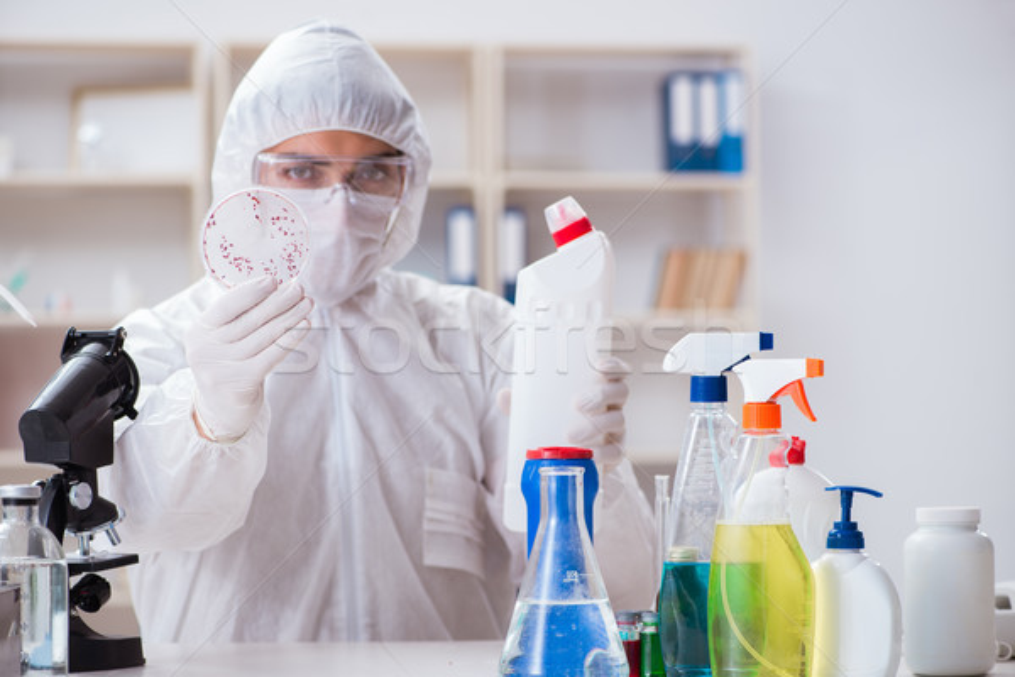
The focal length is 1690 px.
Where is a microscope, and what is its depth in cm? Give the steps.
Position in the image: (76, 483)
Opposite edges: (73, 327), (90, 669)
Span in the image = √((90 − 73)² + (669 − 327)²) = 342 px
Physical span ≈ 27.8 cm
Distance from the camera = focal length × physical span / span in the image = 1690 × 27.8 / 342 = 137.4 cm
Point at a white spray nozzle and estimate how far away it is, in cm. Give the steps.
Position in the image: (714, 351)
Opposite edges: (663, 363), (772, 339)
Span in the image = √((772 − 663)² + (363 − 339)²) = 112 px
Physical span ≈ 8.5 cm
Distance from the camera = focal length × physical span / span in the image = 1690 × 8.5 / 112 = 128.3 cm
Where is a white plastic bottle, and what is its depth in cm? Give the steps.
Position in the image: (555, 342)
Opposite edges: (511, 528), (582, 210)
Span in the image = √((582 − 511)² + (528 − 210)²) = 326 px
Physical span ≈ 28.4 cm
Distance from the camera = focal length × physical span / span in the image = 1690 × 28.4 / 326 = 147.2 cm
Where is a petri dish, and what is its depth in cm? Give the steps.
Position in the image: (254, 237)
Opposite edges: (202, 242), (308, 232)
Span in the image = √((308 − 202)² + (242 − 232)²) = 106 px
Physical span ≈ 10.0 cm
Distance from the camera = focal length × physical span / span in the image = 1690 × 10.0 / 106 = 159.4 cm
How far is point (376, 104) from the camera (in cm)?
184.5
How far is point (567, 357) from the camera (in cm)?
148.4
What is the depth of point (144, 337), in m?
1.760
